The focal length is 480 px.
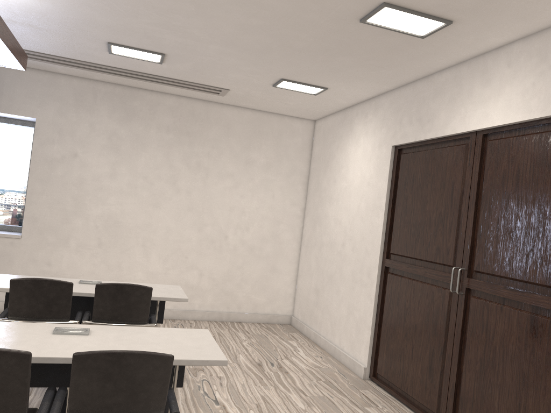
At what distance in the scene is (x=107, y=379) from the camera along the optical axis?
1.83 meters

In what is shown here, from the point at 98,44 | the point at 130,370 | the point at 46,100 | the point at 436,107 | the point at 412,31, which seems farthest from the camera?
the point at 46,100

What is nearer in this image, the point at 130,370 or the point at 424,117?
the point at 130,370

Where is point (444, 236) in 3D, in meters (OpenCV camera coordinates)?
(1.38, 0.24, 3.92)

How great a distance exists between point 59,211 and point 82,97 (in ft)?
4.71

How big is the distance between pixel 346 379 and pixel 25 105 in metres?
4.81

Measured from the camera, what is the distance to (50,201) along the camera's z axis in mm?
5818

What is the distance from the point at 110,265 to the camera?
19.8 feet

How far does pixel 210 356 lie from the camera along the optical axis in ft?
7.75

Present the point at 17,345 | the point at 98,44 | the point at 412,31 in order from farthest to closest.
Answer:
the point at 98,44 → the point at 412,31 → the point at 17,345

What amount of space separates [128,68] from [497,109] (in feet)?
12.4

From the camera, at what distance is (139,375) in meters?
1.86

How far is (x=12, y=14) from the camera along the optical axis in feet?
13.1

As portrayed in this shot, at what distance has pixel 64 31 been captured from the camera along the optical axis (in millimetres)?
4278

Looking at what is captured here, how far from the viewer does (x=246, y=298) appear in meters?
6.59

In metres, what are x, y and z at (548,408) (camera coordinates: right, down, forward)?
(1.62, 1.20, 2.83)

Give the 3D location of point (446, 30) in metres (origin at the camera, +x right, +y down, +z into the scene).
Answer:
(1.19, -1.22, 3.31)

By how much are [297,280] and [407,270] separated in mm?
2635

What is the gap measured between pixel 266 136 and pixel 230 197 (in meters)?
0.99

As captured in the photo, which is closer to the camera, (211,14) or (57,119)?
(211,14)

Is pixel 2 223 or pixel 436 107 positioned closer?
pixel 436 107

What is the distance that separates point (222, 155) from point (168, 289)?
2.77 meters

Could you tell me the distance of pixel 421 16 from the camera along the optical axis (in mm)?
3127
